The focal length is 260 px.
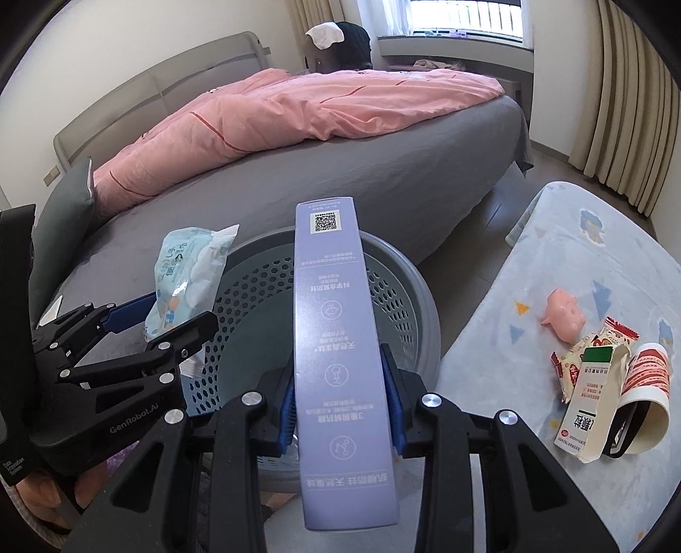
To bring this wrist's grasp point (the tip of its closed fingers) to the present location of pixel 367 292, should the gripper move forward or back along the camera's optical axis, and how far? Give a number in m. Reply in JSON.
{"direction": "back", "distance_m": 0.024}

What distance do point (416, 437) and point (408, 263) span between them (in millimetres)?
182

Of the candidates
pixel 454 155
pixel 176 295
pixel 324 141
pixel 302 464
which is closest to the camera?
pixel 302 464

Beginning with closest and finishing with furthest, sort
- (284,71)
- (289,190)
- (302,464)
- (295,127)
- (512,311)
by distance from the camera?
(302,464), (512,311), (289,190), (295,127), (284,71)

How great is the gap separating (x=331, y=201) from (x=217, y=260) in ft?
0.296

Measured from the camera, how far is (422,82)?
495 mm

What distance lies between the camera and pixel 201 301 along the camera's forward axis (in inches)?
5.96

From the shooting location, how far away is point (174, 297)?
5.79 inches

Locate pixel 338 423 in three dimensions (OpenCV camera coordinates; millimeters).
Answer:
(-1, 46, 79)

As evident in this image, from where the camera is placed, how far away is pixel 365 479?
0.067m

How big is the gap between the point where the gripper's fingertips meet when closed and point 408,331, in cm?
12.7

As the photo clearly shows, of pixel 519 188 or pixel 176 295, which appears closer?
pixel 176 295

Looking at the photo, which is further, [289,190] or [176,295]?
[289,190]

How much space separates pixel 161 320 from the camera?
0.148m

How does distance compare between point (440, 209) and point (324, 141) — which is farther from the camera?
point (440, 209)

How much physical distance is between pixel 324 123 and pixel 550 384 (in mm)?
466

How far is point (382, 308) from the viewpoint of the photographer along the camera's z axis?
0.302 metres

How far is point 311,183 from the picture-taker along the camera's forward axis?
350 mm

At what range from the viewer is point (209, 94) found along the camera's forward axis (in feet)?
4.310

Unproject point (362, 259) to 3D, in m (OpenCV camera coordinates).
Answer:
(0.009, -0.011, 0.113)

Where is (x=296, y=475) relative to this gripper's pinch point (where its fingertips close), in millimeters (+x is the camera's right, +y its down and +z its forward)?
(-30, 85, 4)

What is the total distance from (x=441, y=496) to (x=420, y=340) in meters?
0.147

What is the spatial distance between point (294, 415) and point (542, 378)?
7.77 inches

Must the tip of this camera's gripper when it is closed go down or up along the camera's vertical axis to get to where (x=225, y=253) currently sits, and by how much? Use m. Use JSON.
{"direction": "up", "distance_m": 0.059}

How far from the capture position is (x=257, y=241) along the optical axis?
0.290 meters

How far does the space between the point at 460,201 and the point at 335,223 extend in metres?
0.564

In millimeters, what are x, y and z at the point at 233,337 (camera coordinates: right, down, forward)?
(-143, 70, 324)
